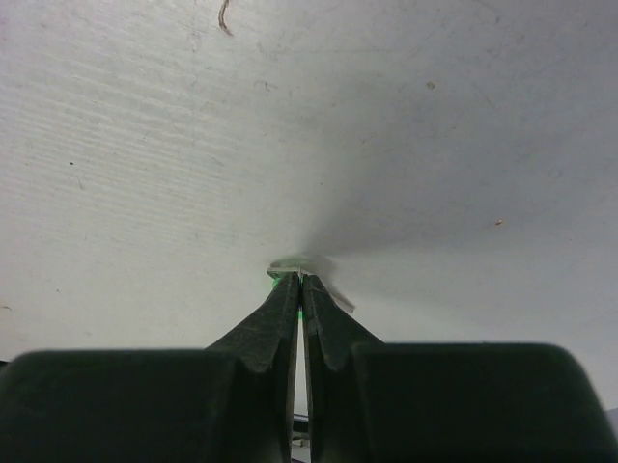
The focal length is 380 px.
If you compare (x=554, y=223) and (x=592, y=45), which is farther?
(x=554, y=223)

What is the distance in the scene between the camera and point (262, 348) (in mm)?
74

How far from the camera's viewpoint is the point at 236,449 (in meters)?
0.039

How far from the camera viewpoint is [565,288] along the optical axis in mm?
170

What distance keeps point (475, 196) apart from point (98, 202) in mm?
138

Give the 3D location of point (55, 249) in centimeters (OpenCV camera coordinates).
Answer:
(-11.4, 0.9, 17.1)

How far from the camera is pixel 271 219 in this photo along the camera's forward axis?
0.478ft

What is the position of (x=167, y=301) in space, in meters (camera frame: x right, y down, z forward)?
(-0.074, 0.038, 0.202)

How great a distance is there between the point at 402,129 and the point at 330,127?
0.069 ft

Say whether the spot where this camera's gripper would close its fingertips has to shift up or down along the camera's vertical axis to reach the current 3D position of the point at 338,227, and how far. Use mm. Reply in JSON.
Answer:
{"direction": "up", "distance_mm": 20}

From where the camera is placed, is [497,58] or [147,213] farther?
[147,213]

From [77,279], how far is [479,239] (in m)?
0.189

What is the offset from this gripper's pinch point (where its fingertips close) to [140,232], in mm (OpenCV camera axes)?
(-66, -18, 8)

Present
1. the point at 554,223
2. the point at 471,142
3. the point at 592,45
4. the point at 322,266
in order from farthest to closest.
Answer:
the point at 322,266 → the point at 554,223 → the point at 471,142 → the point at 592,45

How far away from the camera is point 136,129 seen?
11.7cm

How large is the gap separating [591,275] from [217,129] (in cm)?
16.3

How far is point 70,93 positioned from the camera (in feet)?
0.356

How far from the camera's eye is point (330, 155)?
4.74 inches

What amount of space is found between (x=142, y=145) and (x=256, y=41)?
5.2 cm

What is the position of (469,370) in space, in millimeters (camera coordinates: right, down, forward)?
(14, 12, 32)

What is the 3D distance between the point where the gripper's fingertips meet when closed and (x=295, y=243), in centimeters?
1.5

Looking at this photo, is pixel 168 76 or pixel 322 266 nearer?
pixel 168 76

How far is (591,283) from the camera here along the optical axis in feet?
0.542

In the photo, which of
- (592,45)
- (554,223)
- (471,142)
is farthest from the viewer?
(554,223)

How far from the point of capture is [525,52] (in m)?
0.092

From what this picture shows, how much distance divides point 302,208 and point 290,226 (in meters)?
0.011

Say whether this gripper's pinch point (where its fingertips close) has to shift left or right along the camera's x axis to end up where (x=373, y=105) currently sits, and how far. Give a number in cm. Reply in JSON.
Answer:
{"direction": "right", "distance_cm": 2.1}
